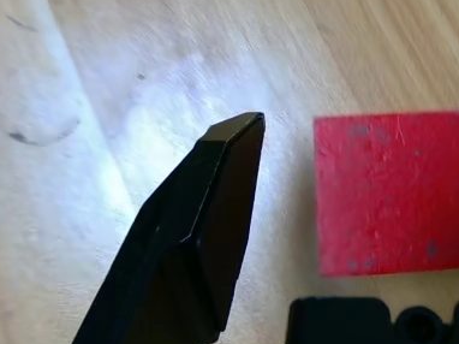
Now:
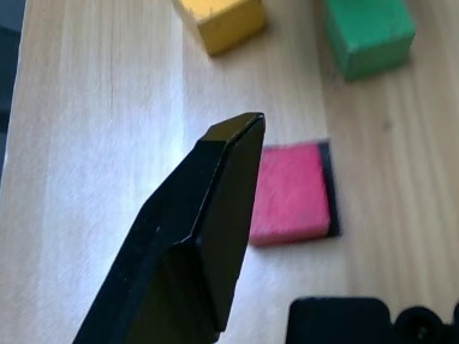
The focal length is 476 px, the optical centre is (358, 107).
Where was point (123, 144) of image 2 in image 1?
out of view
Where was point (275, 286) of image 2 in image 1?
[177, 11]
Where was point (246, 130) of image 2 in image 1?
on the gripper
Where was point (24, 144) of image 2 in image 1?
out of view
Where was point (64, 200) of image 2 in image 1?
out of view
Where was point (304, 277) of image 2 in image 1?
out of view
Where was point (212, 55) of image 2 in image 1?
out of view
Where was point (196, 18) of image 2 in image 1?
out of view
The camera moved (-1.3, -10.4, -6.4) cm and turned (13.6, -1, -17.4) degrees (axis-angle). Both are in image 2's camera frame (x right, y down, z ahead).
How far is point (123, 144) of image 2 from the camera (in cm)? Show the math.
Match in image 1: out of view, so can't triangulate
Estimated depth ≈ 26.4 cm
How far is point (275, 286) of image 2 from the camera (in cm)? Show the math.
Match in image 1: (177, 11)
Lens distortion: small
Corrected for the turn = (177, 11) rotated by (-13.6, 1, 17.4) degrees = (211, 77)
Parallax in y = 77 - 286 = -209 px
Pixels from centre = 77 - 107 = -30 px
Depth = (focal length * move down - pixels from centre * move ahead) / parallax = (476 * (-10.4) - (-30) * (-6.4)) / (-209) = (-4950.4 - 192) / (-209) = -5142.4 / (-209) = 24.6 cm
